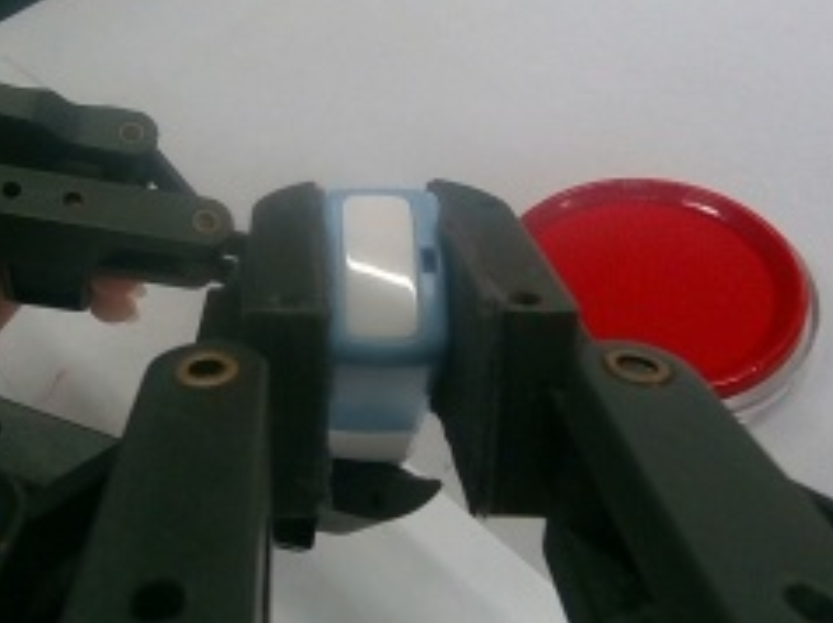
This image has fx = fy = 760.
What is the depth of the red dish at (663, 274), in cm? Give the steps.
True span ≈ 7.6 cm
Opposite edges: (538, 203), (809, 342)
Span in pixels = √((809 − 538)² + (342 − 203)²) = 305 px
Depth = focal length × true span ÷ span in pixels = 760 × 7.6 ÷ 305 = 18.9 cm
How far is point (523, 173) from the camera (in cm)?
26.0
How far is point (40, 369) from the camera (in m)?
0.246
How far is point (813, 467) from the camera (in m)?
0.167
